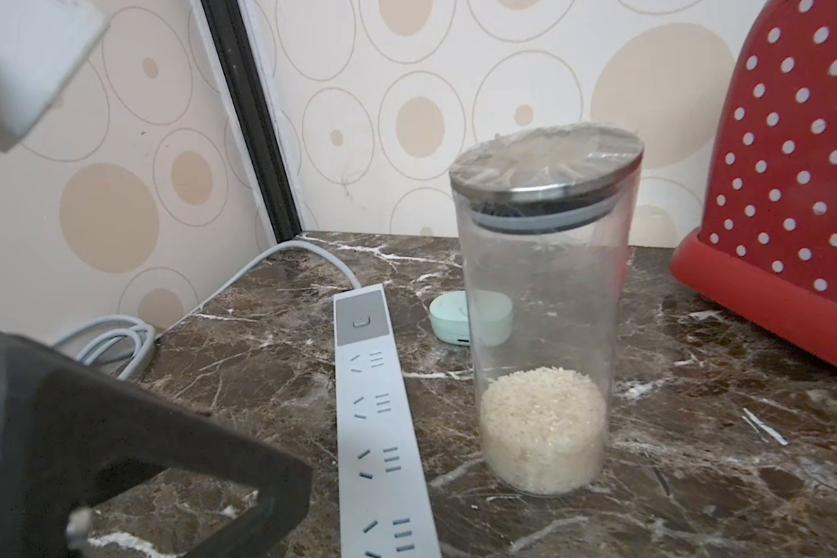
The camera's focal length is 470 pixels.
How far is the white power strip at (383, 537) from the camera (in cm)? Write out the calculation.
Actual size ≈ 4.3 cm
Edge pixels: (341, 547), (435, 527)
Size in the image = √((435 - 341)² + (547 - 527)²) = 96 px
Distance = focal length · actual size / size in the image = 470 · 4.3 / 96 = 21.1 cm
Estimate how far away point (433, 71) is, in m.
0.482
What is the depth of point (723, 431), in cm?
24.8
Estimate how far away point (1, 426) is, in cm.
6.3
